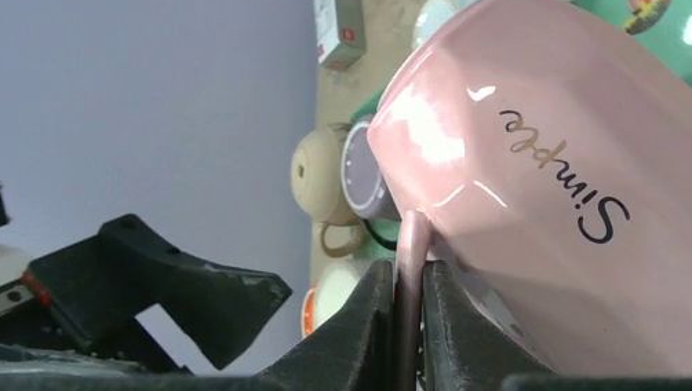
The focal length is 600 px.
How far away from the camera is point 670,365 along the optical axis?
0.383 ft

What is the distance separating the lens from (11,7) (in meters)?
0.674

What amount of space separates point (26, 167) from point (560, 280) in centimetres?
67.6

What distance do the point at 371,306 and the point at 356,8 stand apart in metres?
0.618

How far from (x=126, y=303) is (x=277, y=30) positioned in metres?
0.550

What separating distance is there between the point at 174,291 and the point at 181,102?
469 millimetres

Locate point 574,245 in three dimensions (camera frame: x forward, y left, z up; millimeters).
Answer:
(124, -49, -11)

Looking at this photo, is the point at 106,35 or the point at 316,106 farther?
the point at 316,106

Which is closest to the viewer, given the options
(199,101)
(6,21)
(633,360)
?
(633,360)

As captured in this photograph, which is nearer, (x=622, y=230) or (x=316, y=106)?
(x=622, y=230)

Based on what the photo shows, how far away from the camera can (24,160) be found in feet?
2.225

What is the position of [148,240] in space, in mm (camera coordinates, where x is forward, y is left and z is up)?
(331, 104, -24)

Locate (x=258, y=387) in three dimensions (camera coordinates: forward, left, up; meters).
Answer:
(0.035, 0.005, -0.011)

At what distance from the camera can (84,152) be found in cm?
70.3

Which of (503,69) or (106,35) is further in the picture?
(106,35)

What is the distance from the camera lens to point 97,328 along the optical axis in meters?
0.295

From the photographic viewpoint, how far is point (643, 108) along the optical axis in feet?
0.428

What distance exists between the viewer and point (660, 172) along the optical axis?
0.409 ft

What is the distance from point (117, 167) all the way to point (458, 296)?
66.8cm

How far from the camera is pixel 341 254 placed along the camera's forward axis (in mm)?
623

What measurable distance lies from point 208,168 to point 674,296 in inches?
26.90

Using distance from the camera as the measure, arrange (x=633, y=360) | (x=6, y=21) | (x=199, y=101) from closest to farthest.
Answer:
1. (x=633, y=360)
2. (x=6, y=21)
3. (x=199, y=101)

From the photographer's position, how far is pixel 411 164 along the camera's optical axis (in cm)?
14.1
